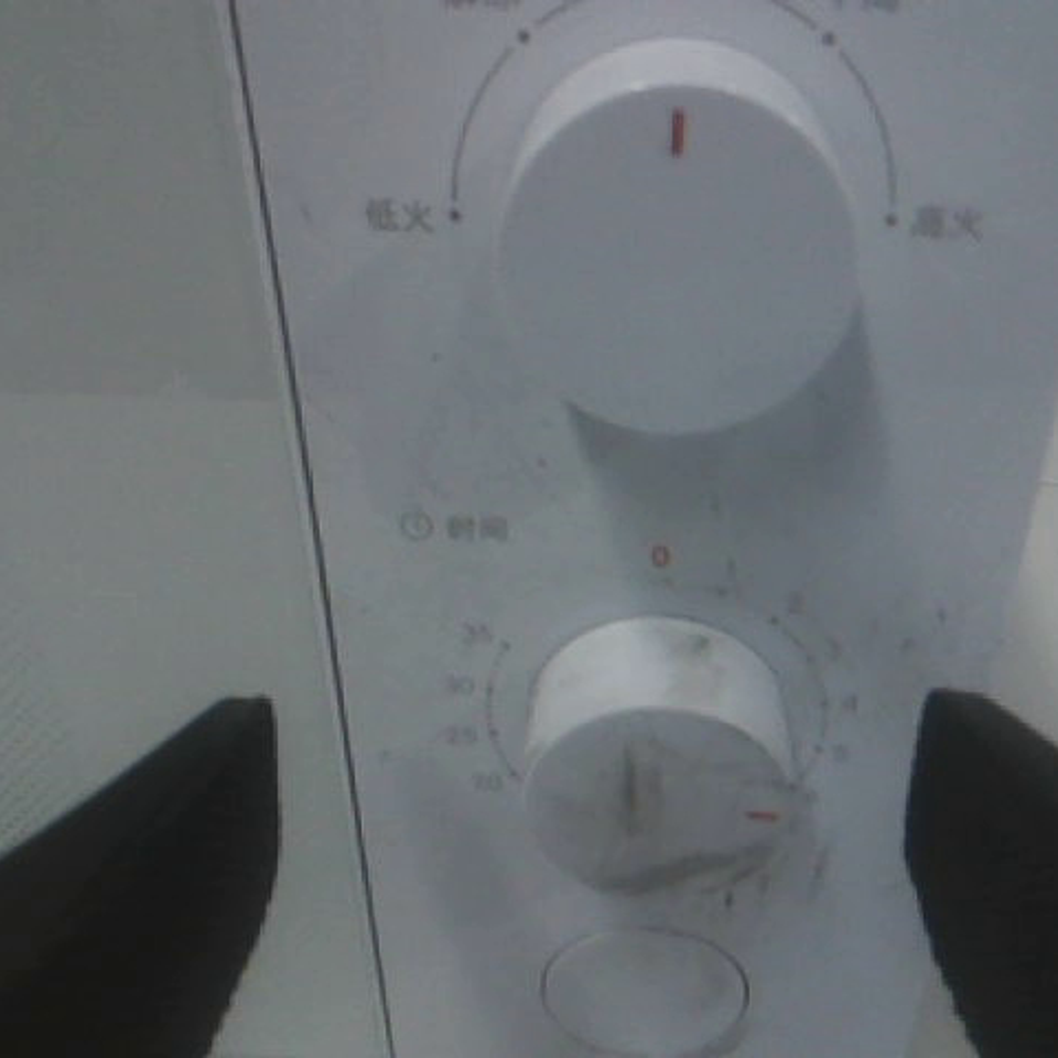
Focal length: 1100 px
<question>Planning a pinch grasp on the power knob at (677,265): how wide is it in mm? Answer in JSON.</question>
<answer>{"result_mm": 34}</answer>
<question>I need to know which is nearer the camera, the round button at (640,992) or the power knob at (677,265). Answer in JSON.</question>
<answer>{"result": "power knob"}</answer>
